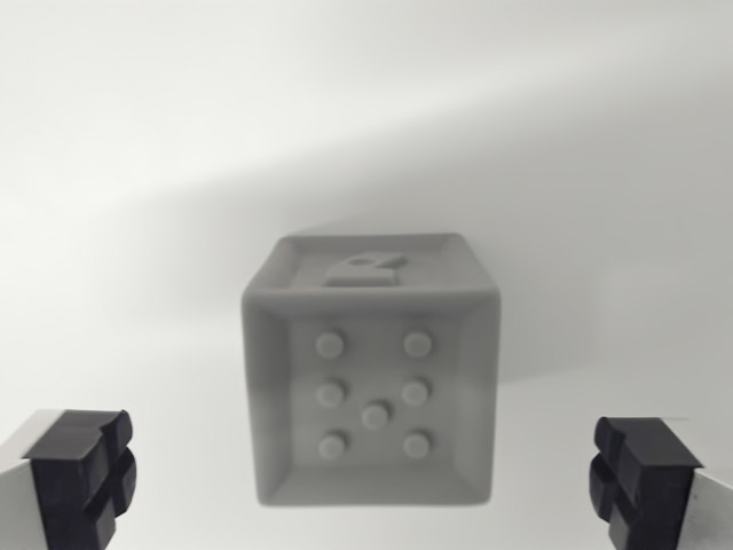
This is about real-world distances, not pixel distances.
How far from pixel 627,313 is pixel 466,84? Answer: ~8 centimetres.
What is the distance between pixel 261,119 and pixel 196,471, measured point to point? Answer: ~12 centimetres.
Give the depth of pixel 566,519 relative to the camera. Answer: ~20 centimetres.
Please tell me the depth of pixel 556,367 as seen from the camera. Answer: ~18 centimetres.
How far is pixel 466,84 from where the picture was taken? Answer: ~16 centimetres.
